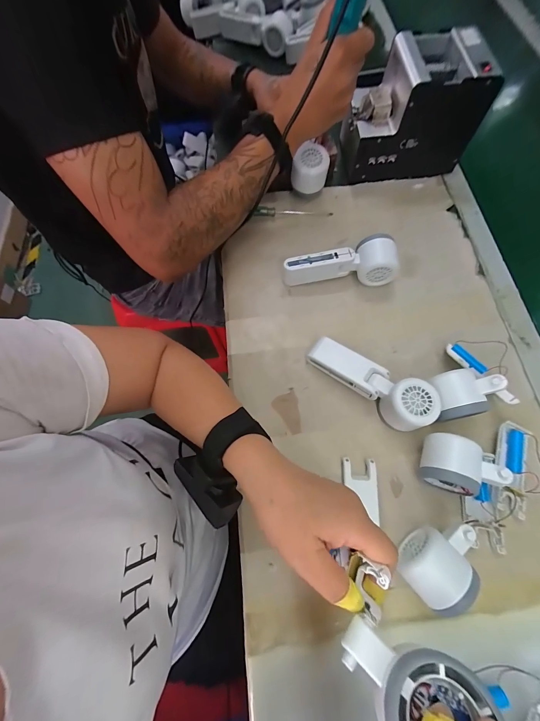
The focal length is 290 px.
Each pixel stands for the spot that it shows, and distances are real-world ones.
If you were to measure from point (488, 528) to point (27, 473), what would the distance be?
0.432 meters

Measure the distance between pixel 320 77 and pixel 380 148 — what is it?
0.160 meters

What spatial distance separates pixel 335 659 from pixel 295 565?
0.651ft

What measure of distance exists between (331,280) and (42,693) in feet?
1.555

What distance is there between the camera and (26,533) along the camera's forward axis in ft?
0.540

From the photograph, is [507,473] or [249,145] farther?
[249,145]

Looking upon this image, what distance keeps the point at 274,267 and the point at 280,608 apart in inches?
16.89

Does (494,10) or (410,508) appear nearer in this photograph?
(410,508)

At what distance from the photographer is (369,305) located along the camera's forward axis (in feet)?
1.444

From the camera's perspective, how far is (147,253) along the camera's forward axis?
14.51 inches

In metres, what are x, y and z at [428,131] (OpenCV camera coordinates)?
(0.235, -0.340, 0.434)

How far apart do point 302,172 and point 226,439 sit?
40.3cm

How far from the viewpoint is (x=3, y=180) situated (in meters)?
0.413

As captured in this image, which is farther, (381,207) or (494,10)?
(494,10)

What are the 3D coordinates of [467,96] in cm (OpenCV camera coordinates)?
(26.4, -35.3, 39.1)

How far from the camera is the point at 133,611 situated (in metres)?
0.215

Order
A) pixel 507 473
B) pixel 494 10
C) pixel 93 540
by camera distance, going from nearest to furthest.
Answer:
pixel 93 540, pixel 507 473, pixel 494 10

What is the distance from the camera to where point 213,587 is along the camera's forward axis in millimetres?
415

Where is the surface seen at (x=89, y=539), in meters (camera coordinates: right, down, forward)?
(-0.120, 0.118, 0.193)

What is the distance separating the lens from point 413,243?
467 millimetres

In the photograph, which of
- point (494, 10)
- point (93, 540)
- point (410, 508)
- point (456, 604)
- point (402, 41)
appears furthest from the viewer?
point (494, 10)

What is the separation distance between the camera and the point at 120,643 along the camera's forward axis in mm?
198

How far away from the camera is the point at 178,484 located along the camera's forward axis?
0.404m
